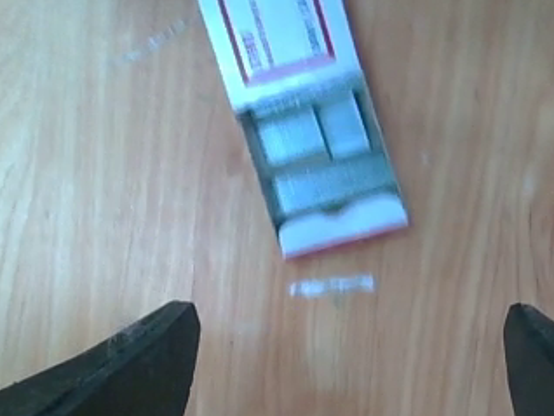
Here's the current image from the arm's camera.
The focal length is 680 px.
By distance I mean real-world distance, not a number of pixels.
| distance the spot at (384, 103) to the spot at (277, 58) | 3 centimetres |
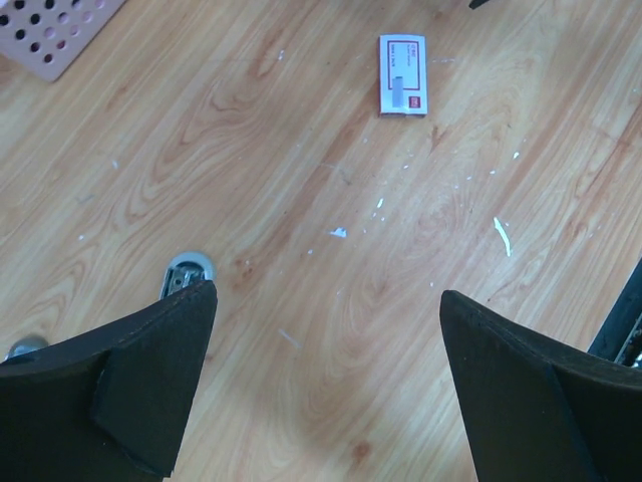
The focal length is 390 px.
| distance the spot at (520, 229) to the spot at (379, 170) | 13 centimetres |
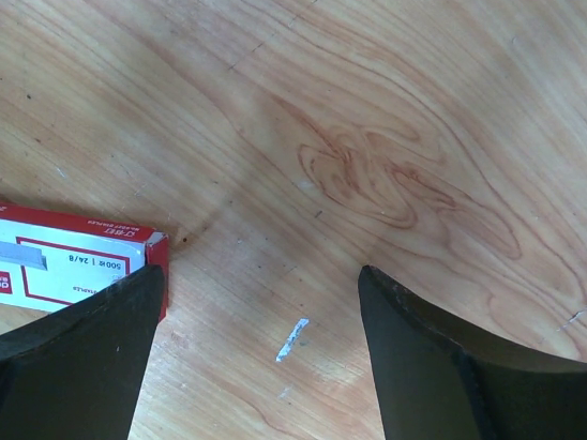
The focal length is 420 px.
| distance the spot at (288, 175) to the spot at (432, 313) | 6 centimetres |
